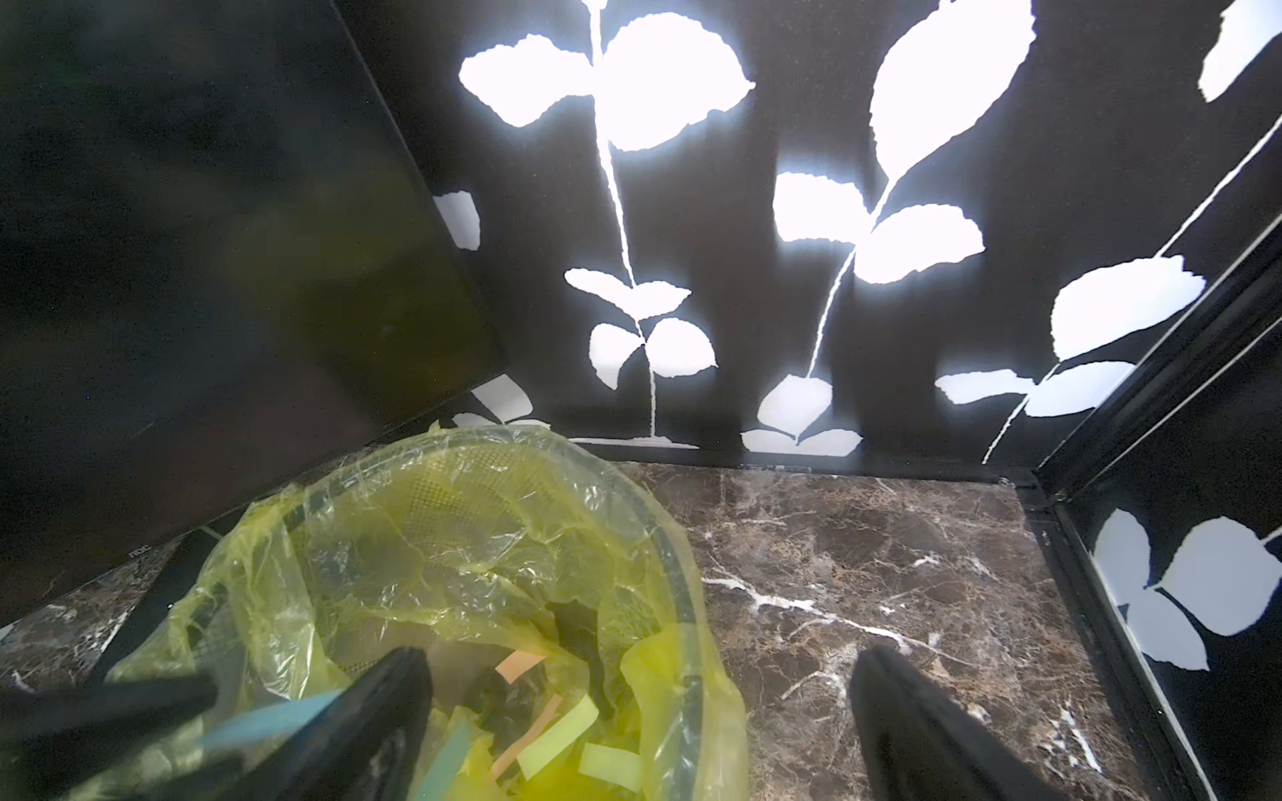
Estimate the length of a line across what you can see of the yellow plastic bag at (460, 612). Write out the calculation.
Physical size: about 23.8 cm
Endpoints: (172, 609), (704, 615)
Apparent size = sqrt((704 - 172)^2 + (615 - 609)^2) = 532 px
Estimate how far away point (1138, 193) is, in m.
0.316
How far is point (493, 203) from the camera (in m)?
0.393
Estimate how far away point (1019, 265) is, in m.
0.365
